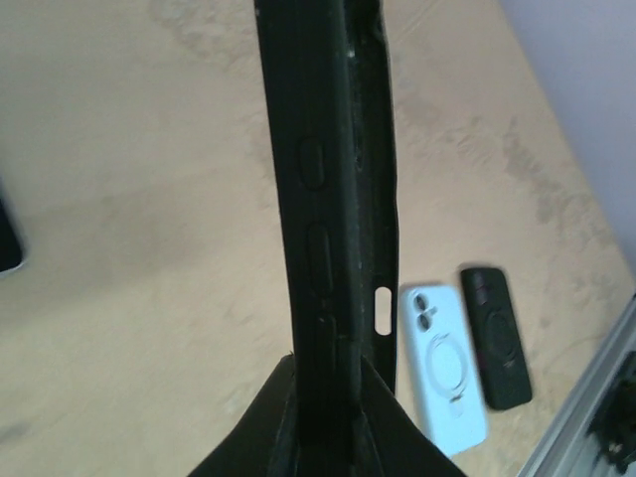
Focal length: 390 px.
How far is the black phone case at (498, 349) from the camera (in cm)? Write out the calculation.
Actual size: about 14.8 cm
Edge pixels: (480, 268), (511, 407)
Apparent size = sqrt((511 - 480)^2 + (407 - 268)^2) = 142 px
Distance = focal length * actual size / apparent size = 390 * 14.8 / 142 = 40.6 cm
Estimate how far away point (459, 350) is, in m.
0.379
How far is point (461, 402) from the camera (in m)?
0.360
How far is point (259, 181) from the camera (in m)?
0.325
